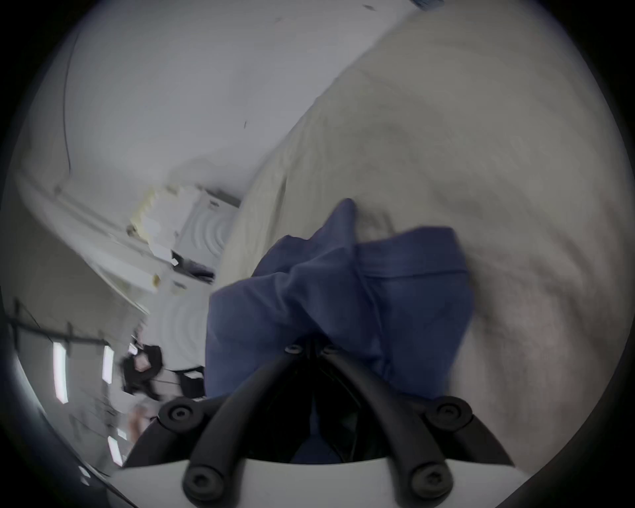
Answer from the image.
Prompt: Give a pixel on the bunched blue shirt, and its distance along the optical axis in cm.
Response: (343, 295), 11 centimetres

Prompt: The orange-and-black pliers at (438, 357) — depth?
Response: orange-and-black pliers not found

